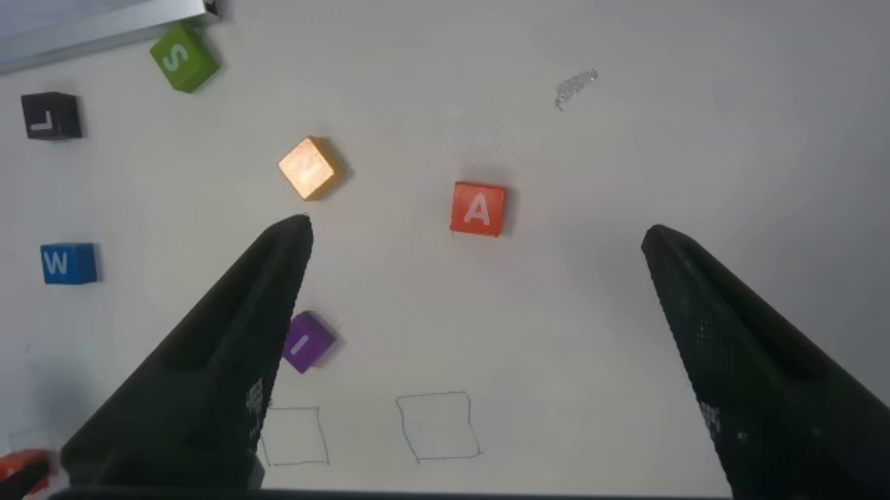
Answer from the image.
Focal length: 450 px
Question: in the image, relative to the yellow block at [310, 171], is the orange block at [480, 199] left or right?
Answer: right

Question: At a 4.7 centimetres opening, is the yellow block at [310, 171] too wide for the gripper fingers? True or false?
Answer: False

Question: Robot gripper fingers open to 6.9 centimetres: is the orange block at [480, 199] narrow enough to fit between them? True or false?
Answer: True

